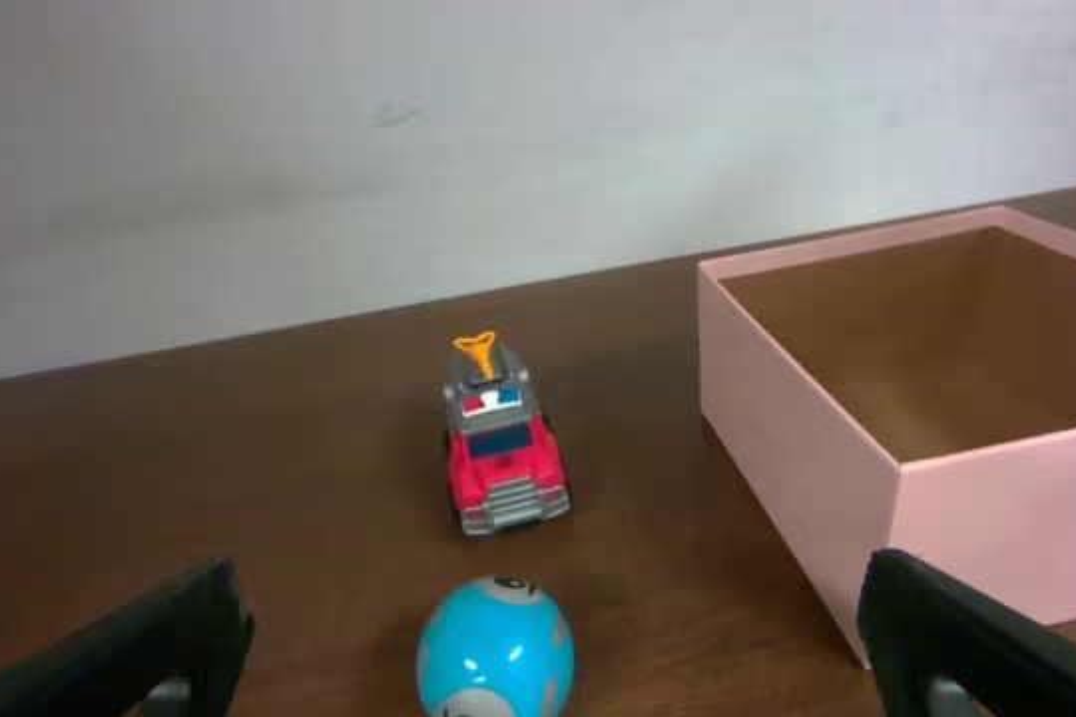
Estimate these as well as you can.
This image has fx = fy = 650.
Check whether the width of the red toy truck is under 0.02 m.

no

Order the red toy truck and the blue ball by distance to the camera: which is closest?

blue ball

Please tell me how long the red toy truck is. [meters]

0.109

